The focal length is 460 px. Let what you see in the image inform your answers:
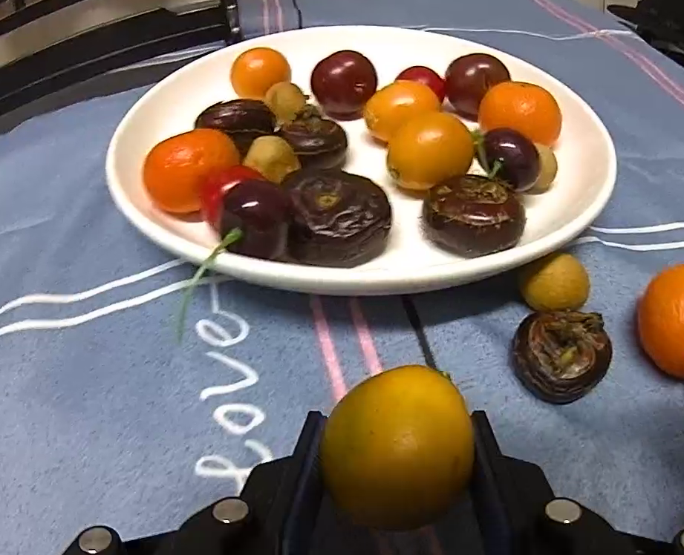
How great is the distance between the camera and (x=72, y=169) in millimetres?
254

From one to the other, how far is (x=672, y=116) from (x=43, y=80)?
0.509 meters

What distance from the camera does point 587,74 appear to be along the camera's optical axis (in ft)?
1.076

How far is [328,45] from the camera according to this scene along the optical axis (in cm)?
29.7

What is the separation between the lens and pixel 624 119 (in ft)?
0.909

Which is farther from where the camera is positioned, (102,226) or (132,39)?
(132,39)

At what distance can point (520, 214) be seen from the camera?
16.3 cm

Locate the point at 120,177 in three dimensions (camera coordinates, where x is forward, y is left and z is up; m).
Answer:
(0.180, 0.097, 0.045)

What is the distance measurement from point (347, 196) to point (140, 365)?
9.9cm

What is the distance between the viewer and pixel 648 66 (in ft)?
1.114

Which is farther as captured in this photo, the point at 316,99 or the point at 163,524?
the point at 316,99

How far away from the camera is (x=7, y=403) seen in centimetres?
14.2

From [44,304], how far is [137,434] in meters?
0.086

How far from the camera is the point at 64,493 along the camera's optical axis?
0.397 feet

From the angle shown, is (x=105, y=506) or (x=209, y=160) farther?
(x=209, y=160)

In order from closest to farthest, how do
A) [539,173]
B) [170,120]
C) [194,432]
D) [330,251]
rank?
[194,432] < [330,251] < [539,173] < [170,120]

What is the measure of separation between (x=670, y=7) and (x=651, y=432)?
116.4 centimetres

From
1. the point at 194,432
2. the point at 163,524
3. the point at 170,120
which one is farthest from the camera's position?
the point at 170,120

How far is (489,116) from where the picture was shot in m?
0.216

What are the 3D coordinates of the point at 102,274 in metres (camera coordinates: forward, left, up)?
(0.185, 0.108, 0.003)

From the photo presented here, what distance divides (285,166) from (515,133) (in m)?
0.098

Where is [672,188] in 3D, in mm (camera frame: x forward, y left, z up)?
(221, -198, 59)

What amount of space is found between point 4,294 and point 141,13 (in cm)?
23.8
